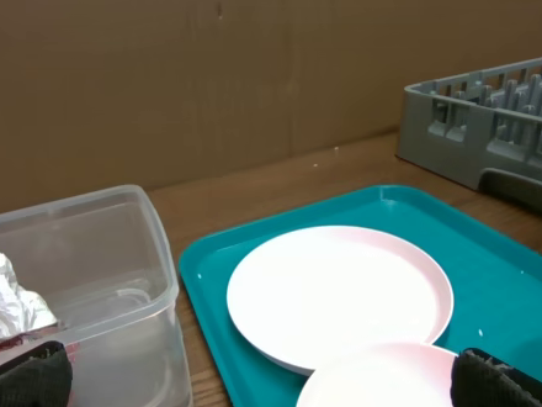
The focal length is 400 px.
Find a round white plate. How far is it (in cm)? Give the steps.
Location: (338, 289)
Opposite edges: (233, 320), (439, 267)
Size in pixels = √((439 − 233)² + (320 − 267)²) = 213 px
True size ≈ 18.3 cm
Depth = focal length × true size ÷ size in pixels = 400 × 18.3 ÷ 213 = 34.4 cm
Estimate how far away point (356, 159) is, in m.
0.64
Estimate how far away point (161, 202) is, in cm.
56.7
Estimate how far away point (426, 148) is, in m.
0.57
